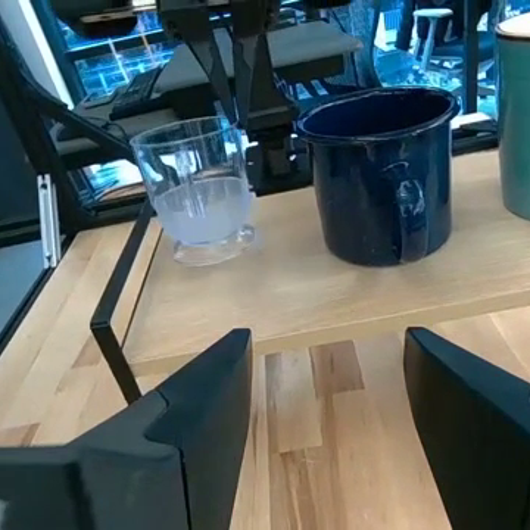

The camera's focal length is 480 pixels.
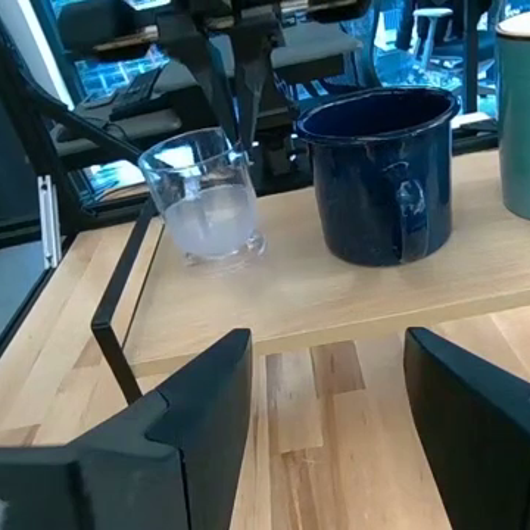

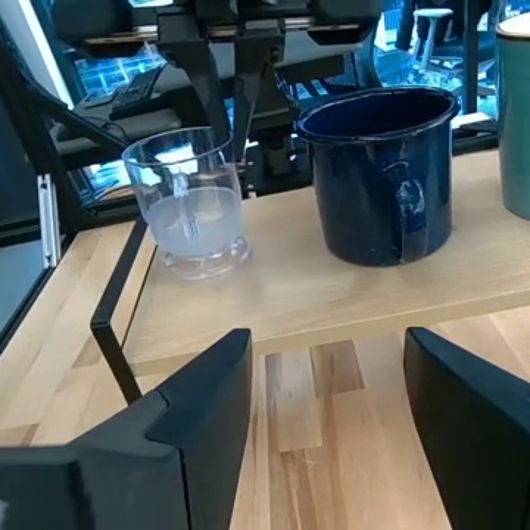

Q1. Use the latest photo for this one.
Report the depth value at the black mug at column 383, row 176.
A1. 268 mm

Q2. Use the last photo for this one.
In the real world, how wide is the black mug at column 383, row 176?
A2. 84 mm

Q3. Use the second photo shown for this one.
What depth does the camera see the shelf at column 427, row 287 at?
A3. 286 mm

